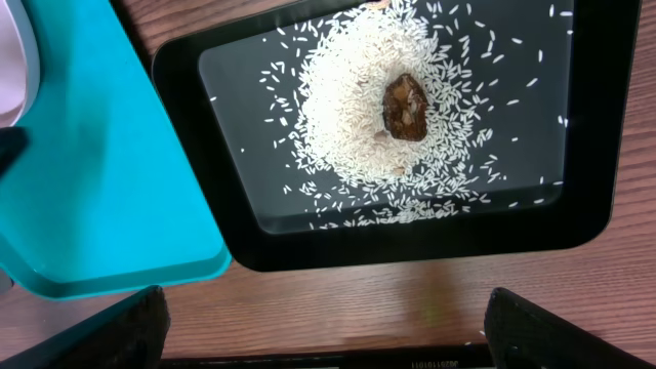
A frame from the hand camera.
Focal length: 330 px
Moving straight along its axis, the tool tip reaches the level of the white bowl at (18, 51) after 200 mm.
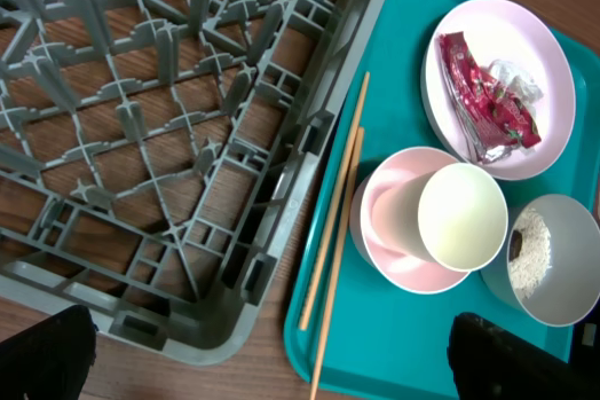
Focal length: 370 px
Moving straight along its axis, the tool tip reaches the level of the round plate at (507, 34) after 351 mm.
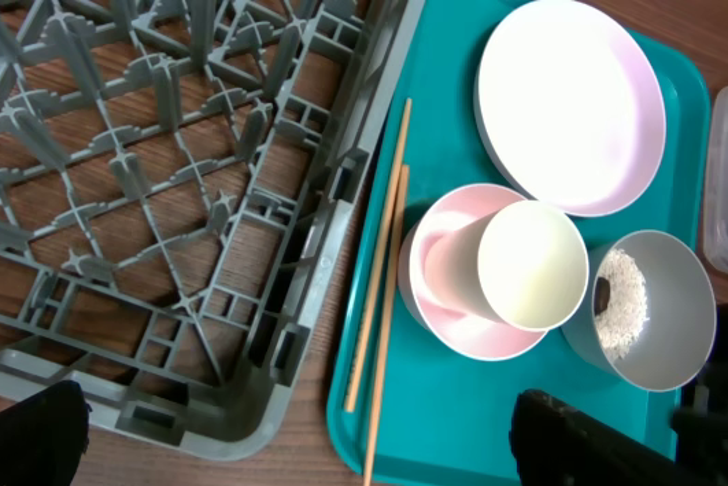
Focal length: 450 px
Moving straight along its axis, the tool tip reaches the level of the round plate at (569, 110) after 325 mm.
